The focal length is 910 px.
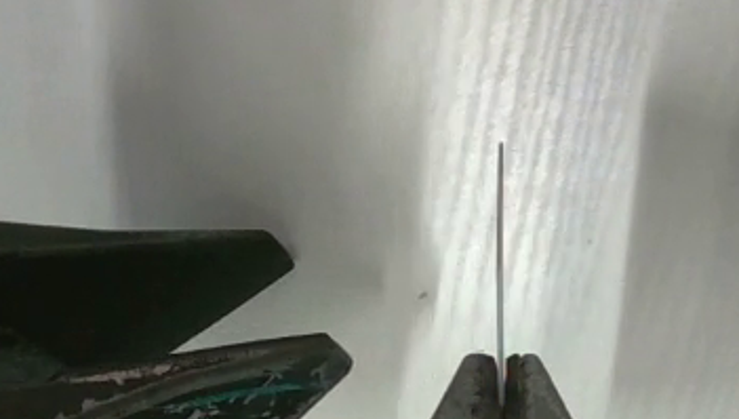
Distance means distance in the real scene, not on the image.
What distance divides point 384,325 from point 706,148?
0.317 feet

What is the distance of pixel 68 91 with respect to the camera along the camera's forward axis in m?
0.273

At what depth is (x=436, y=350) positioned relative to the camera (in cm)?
23.5

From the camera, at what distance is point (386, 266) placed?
236 mm

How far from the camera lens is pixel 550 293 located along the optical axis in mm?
214

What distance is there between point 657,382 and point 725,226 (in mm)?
42

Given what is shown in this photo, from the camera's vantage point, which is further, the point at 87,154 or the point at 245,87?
the point at 87,154

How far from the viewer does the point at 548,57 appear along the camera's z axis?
20.0 cm

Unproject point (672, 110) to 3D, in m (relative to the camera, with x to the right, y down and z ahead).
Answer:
(0.065, -0.021, 0.189)

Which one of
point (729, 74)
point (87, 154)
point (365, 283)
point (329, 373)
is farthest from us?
point (87, 154)

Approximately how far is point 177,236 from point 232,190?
0.093 feet

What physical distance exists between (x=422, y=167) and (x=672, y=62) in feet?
0.215

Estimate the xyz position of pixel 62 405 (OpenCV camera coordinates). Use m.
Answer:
(-0.057, 0.038, 0.182)

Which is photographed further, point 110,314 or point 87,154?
point 87,154

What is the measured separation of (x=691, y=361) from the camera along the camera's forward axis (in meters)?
0.201

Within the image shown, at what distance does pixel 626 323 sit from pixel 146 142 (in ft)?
0.460

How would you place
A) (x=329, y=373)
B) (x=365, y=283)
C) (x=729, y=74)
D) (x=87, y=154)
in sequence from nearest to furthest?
(x=729, y=74)
(x=329, y=373)
(x=365, y=283)
(x=87, y=154)

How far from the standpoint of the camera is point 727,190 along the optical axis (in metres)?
0.187

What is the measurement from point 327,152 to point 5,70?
107 mm

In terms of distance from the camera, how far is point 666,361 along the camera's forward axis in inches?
8.02

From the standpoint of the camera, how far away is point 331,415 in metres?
0.257

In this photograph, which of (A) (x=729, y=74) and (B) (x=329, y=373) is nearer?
(A) (x=729, y=74)

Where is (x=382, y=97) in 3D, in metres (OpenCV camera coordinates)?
(0.004, -0.027, 0.224)
